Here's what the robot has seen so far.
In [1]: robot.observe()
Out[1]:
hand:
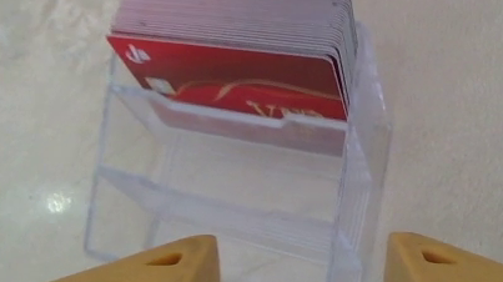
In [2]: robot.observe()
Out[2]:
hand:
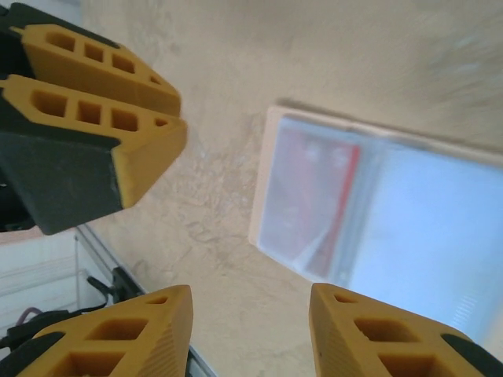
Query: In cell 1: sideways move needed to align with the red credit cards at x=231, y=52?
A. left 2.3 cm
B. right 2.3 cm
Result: A
